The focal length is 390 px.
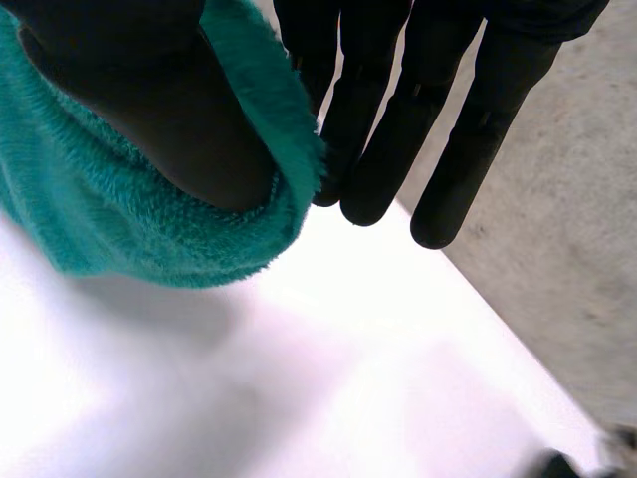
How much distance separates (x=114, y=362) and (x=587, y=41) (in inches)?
27.01

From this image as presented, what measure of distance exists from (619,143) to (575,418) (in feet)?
1.312

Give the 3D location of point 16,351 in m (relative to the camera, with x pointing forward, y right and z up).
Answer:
(0.228, -0.175, -0.068)

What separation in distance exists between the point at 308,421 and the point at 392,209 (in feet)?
1.498

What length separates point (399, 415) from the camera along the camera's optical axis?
368 mm

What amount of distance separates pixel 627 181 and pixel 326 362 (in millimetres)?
494

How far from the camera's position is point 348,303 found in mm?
438

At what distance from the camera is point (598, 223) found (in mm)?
562

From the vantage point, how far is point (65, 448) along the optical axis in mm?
211

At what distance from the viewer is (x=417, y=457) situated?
1.135 ft

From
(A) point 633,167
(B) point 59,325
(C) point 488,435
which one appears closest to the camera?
(B) point 59,325

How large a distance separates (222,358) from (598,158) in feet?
1.885

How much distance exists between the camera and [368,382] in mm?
373

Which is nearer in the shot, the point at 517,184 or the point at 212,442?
the point at 212,442

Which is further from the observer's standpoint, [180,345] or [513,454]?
[513,454]

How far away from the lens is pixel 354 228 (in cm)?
56.4

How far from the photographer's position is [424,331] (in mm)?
488

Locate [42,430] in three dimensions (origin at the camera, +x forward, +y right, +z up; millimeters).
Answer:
(210, -148, -106)

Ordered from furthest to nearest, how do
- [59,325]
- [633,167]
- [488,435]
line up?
1. [633,167]
2. [488,435]
3. [59,325]

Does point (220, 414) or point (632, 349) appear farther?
point (632, 349)

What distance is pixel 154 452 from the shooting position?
234 millimetres

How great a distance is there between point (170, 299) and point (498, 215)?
540mm

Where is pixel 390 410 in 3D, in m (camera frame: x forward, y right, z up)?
(0.365, 0.071, -0.164)
